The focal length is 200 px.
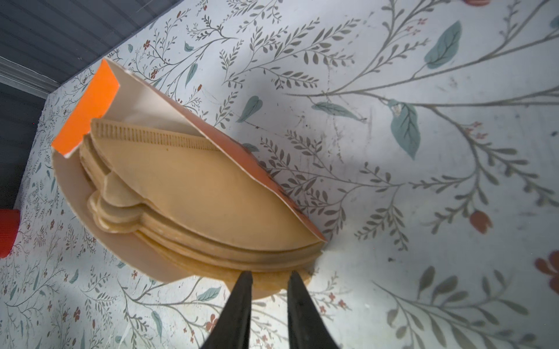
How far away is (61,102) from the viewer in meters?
0.496

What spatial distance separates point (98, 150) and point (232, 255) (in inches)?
3.08

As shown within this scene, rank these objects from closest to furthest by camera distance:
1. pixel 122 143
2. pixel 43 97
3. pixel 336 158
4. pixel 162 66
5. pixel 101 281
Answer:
pixel 122 143 < pixel 336 158 < pixel 101 281 < pixel 162 66 < pixel 43 97

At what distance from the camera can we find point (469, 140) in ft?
0.363

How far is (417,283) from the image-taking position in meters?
0.109

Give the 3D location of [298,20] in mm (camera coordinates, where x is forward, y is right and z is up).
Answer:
(187, 27, 134)

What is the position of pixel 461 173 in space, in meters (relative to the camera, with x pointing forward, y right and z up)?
(0.109, 0.107, -0.002)

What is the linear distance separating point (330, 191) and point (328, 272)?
5.1cm

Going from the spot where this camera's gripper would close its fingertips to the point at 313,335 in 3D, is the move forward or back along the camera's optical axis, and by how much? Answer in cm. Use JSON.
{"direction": "back", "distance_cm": 3.6}

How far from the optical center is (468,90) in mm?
116

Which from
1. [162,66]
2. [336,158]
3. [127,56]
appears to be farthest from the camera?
[127,56]

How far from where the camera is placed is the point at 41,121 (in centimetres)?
54.4

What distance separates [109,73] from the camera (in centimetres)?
9.2

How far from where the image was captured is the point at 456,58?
4.79 inches

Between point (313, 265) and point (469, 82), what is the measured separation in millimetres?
143

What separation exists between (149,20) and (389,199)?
509mm

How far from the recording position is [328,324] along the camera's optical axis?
0.125 metres

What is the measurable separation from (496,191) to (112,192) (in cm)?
18.7

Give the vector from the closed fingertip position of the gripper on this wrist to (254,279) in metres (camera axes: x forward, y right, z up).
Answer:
(0.012, -0.007, -0.005)

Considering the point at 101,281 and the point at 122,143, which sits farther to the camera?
the point at 101,281

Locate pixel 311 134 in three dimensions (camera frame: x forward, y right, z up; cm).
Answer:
(15.7, 3.3, 2.7)

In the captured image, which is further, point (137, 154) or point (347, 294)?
point (347, 294)

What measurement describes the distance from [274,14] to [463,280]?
0.814 ft

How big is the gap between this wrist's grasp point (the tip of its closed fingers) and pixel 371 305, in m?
0.070

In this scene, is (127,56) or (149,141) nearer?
(149,141)

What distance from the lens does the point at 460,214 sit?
10.6 cm

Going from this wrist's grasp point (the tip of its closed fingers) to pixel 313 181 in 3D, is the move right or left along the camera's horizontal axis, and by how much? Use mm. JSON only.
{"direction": "right", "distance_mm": 34}
